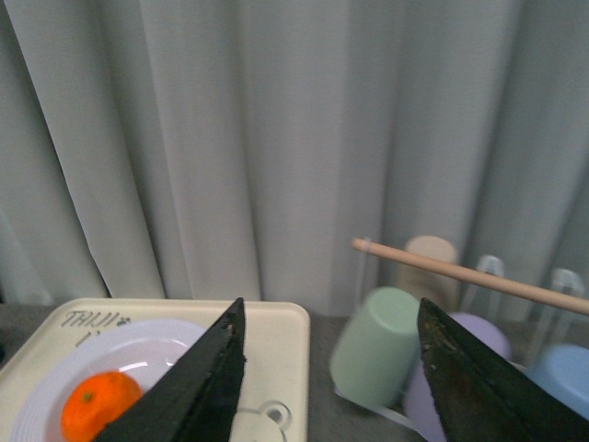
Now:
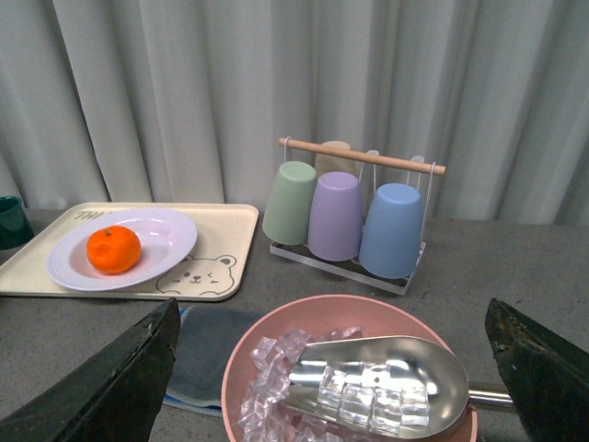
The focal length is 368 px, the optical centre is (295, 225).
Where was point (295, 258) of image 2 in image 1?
[375, 408]
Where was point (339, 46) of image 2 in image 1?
[433, 102]
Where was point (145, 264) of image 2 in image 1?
hidden
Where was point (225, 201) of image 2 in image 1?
[262, 297]
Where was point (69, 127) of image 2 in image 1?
[52, 211]
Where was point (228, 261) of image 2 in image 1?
[279, 416]
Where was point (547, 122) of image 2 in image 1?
out of view
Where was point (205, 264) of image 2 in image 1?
[246, 423]
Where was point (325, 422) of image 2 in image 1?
out of view
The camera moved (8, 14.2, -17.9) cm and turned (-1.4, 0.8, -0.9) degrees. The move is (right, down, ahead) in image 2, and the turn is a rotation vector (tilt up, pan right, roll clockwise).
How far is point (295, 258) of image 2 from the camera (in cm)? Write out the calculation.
Same point in image 1: (375, 408)
Lens distortion: small
Without the rotation = (375, 408) rotated by (1.4, -0.8, 0.9) degrees = (366, 398)
Parallax in y = 398 - 258 = 140 px
Pixels from centre = 398 - 225 = 173 px
Depth = (focal length * move down - pixels from centre * move ahead) / parallax = (368 * 14.2 - 173 * (-17.9)) / 140 = (5225.6 - (-3096.7)) / 140 = 8322.3 / 140 = 59.4 cm
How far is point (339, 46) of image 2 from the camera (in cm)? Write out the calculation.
Same point in image 1: (433, 102)
Lens distortion: small
Without the rotation = (433, 102) rotated by (1.4, -0.8, 0.9) degrees = (430, 95)
Parallax in x = 430 - 339 = 91 px
Pixels from centre = 430 - 295 = 135 px
Depth = (focal length * move right - pixels from centre * move ahead) / parallax = (368 * 8 - 135 * (-17.9)) / 91 = (2944 - (-2416.5)) / 91 = 5360.5 / 91 = 58.9 cm
